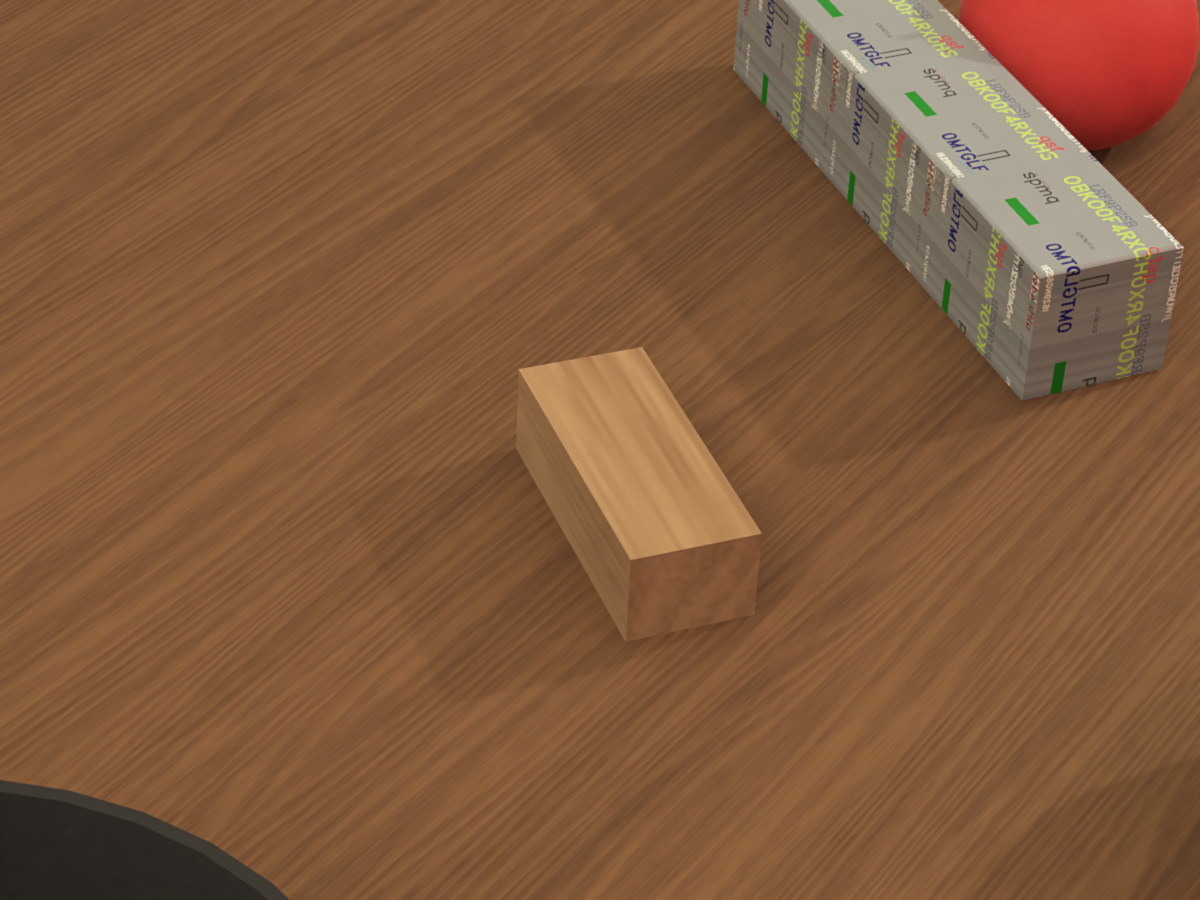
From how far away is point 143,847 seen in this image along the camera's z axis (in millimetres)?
580

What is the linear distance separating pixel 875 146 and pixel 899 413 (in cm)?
9.3

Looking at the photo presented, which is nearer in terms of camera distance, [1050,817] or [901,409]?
[1050,817]

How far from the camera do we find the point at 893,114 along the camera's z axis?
889 mm

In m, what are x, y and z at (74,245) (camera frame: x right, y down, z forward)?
(-0.145, -0.056, 0.893)

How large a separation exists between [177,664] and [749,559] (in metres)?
0.136

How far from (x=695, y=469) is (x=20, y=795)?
0.244 m

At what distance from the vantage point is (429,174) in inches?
36.60

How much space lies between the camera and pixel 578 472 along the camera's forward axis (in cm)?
78.0

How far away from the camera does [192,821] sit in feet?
2.344

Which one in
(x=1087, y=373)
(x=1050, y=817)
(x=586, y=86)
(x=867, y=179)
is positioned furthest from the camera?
(x=586, y=86)

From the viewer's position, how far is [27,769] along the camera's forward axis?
72.5 cm

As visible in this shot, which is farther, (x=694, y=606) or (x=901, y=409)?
(x=901, y=409)

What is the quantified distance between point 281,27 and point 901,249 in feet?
0.709

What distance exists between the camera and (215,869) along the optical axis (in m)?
0.572

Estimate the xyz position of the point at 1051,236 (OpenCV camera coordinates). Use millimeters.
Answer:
(117, -55, 843)

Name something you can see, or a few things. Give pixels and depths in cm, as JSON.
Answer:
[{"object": "block", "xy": [637, 494], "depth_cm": 77.4}]

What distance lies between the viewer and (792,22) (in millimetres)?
936
